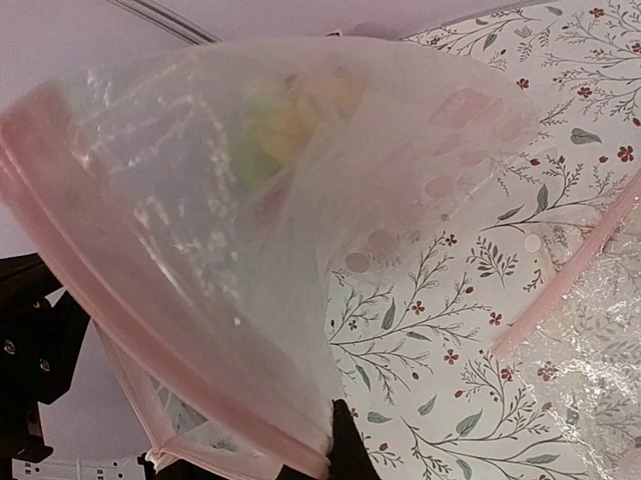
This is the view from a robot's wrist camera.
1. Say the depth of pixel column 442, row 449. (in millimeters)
It's 260 mm away.
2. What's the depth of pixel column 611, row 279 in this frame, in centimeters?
Around 20.2 cm.
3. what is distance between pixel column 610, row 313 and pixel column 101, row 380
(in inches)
Roughly 30.4 in.
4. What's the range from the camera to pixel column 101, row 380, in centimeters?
53.4 cm, roughly.
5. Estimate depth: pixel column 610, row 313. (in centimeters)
19.6 cm from the camera.
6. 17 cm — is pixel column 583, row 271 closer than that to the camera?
nope
